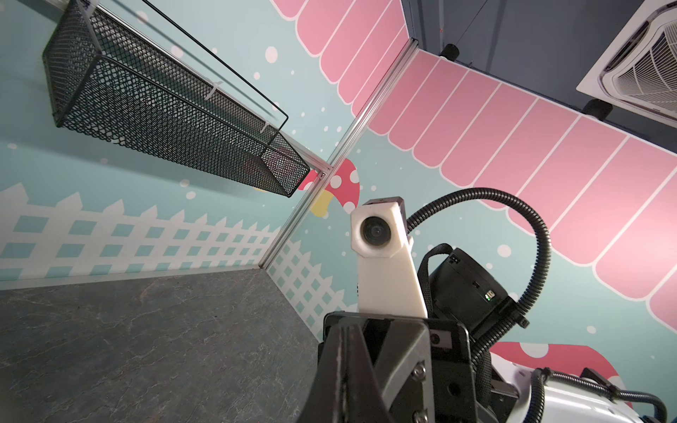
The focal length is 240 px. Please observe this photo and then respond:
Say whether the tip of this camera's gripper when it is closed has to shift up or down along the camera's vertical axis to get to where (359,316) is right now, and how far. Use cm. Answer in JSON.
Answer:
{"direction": "down", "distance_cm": 1.9}

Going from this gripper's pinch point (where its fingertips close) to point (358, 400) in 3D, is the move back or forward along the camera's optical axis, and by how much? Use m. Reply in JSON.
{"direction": "back", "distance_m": 0.036}

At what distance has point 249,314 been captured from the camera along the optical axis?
2.159 feet

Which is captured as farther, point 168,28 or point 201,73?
point 201,73

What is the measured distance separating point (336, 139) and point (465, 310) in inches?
28.32

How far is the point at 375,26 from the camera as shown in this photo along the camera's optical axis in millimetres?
686

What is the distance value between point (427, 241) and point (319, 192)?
0.416 metres

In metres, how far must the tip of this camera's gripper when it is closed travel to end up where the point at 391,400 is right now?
0.037

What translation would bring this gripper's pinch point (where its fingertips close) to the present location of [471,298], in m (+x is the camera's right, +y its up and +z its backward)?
(0.111, -0.024, -0.107)

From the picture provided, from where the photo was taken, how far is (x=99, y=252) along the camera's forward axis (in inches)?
19.08

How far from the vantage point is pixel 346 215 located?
2.744 ft

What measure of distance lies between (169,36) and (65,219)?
0.349 meters

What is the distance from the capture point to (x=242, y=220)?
0.730 metres

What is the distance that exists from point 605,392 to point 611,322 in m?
0.373

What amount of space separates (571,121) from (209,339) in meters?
1.004

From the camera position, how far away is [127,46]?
1.087 feet

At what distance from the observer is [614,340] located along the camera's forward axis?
0.515m

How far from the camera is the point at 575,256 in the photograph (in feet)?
1.842

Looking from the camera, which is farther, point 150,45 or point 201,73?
point 201,73

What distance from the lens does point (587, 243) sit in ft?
1.823

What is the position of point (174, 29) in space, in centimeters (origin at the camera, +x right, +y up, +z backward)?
(-27.3, 26.6, -38.2)

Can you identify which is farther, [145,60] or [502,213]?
[502,213]

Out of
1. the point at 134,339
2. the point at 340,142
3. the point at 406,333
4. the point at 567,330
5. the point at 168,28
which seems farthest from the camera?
the point at 340,142

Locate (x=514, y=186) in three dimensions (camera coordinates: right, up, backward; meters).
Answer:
(0.461, 0.046, -0.636)

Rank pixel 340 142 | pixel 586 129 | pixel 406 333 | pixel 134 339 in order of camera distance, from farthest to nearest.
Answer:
pixel 340 142
pixel 586 129
pixel 134 339
pixel 406 333

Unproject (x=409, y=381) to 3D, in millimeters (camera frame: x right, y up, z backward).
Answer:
(35, -86, -123)

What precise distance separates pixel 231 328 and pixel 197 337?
0.275 ft
